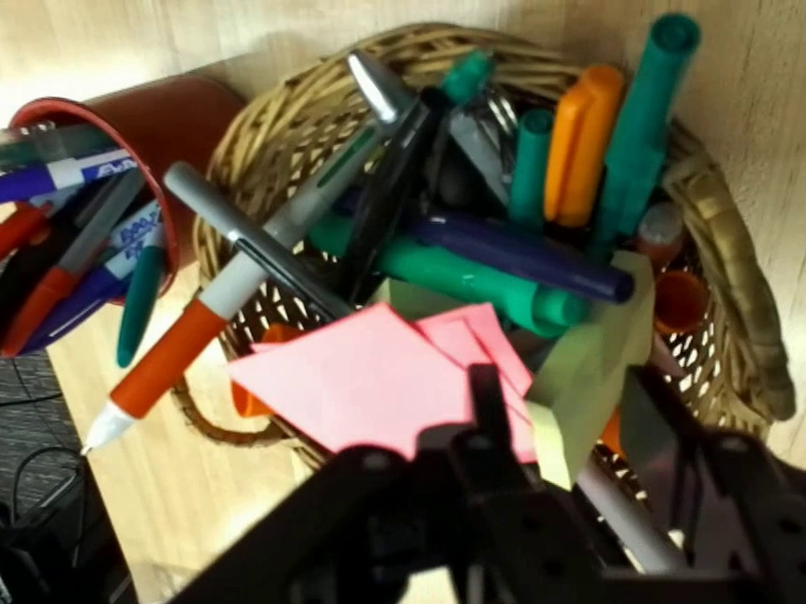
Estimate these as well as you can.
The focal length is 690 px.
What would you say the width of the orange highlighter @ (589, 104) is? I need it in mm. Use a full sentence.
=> The orange highlighter @ (589, 104) has a width of 12 mm.
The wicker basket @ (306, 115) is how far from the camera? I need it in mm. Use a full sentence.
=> The estimated depth of the wicker basket @ (306, 115) from the camera is 195 mm.
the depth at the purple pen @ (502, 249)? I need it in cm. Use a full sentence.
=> The purple pen @ (502, 249) lies at roughly 16.3 cm from the camera.
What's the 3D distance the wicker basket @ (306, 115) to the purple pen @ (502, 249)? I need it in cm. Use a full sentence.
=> The wicker basket @ (306, 115) and the purple pen @ (502, 249) are 7.4 cm apart.
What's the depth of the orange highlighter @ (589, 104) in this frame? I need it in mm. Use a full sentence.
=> The depth of the orange highlighter @ (589, 104) is 134 mm.
